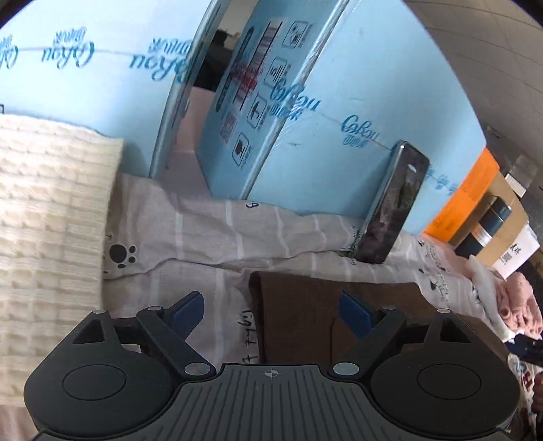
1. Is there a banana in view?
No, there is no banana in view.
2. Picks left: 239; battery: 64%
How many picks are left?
There are 239 picks left.
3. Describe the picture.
A black two-fingered gripper is over a pale printed surface, with a brown item, light blue patterned items and a dark upright object around it.
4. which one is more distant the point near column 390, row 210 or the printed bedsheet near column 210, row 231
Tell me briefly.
Farther: the point near column 390, row 210
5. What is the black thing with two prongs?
A robot gripper
